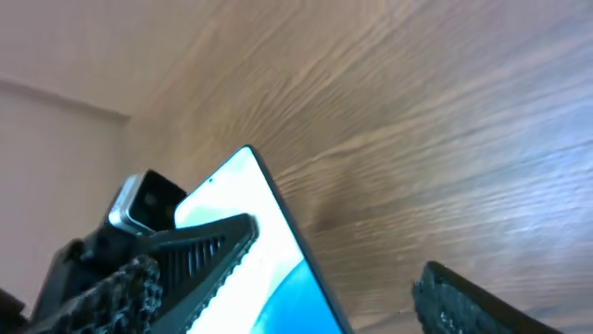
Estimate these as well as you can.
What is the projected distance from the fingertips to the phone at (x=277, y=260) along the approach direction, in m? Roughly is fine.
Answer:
about 0.03 m
